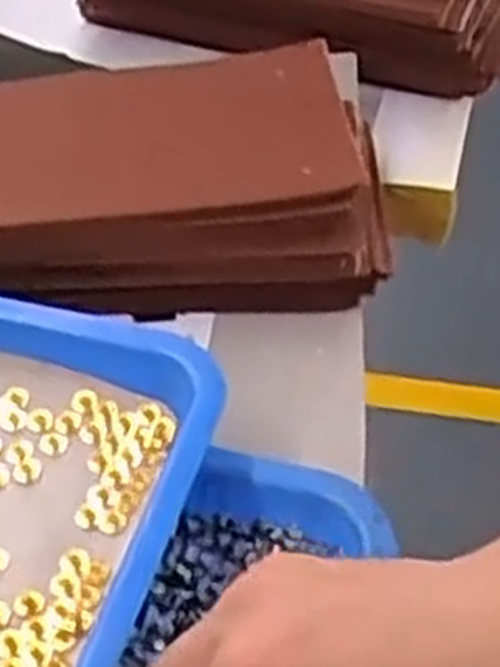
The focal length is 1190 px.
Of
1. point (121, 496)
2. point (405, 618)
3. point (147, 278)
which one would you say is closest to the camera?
point (405, 618)

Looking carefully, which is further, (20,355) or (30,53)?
(30,53)

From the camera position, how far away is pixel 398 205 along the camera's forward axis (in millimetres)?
626

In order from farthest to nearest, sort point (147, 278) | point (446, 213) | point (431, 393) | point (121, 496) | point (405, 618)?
point (431, 393)
point (446, 213)
point (147, 278)
point (121, 496)
point (405, 618)

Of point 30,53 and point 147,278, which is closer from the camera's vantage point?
point 147,278

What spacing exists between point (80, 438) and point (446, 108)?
1.055 ft

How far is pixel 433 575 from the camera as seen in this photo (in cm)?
36.4

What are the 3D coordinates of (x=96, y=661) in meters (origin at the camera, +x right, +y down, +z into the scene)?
(-0.052, 0.111, 0.406)

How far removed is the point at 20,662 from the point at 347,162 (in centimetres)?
26.5

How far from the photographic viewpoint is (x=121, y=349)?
0.486 metres

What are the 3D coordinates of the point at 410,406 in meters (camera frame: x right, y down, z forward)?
(0.194, 0.089, 1.434)

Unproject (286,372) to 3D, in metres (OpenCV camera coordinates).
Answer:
(0.017, 0.018, 0.555)

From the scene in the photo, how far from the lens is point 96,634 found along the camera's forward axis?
41.3cm

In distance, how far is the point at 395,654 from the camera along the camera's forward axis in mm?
341

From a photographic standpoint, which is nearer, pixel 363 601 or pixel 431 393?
pixel 363 601

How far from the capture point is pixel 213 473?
1.538 feet

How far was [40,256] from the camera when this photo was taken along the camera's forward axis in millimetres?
537

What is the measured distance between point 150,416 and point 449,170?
301 millimetres

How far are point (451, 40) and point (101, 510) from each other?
12.75 inches

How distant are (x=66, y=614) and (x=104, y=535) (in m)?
0.035

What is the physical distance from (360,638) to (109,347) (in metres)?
0.190

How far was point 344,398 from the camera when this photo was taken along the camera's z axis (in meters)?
0.540

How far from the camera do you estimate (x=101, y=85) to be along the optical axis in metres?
0.593
